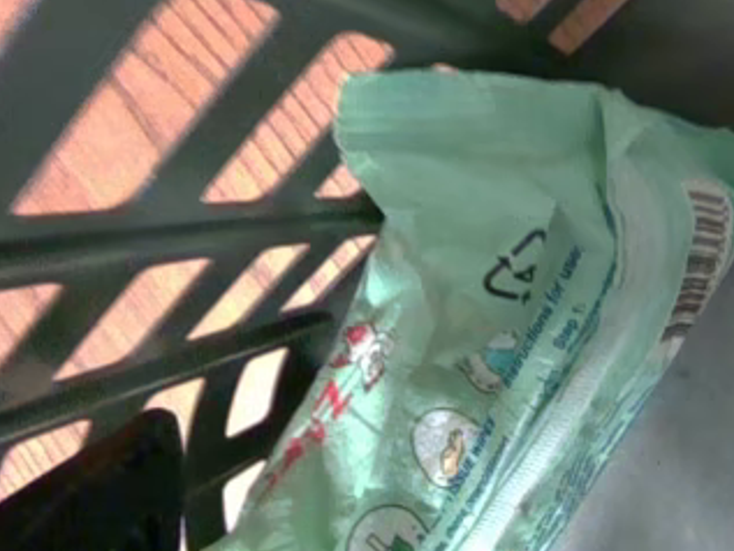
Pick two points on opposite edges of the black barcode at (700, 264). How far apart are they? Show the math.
True size ≈ 2.2 cm
Opposite edges: (692, 322), (712, 186)
Size in pixels = √((712 - 692)² + (322 - 186)²) = 137 px
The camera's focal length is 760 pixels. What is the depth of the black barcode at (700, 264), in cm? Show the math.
Distance from the camera = focal length · true size / size in pixels = 760 · 2.2 / 137 = 12.2 cm
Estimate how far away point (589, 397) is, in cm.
10.6
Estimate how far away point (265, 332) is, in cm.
13.1
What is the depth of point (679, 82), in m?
0.135
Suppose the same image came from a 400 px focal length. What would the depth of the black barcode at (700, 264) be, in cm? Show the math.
Distance from the camera = focal length · true size / size in pixels = 400 · 2.2 / 137 = 6.4 cm
